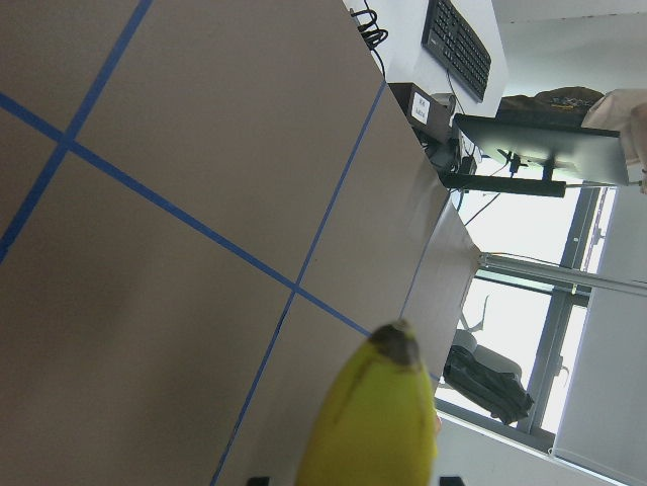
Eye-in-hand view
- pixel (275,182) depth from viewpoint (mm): 641
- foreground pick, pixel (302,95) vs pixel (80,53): pixel (80,53)
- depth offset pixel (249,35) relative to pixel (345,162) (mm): -207
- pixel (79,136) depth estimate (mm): 423
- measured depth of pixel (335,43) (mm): 686
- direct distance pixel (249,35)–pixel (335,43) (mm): 174
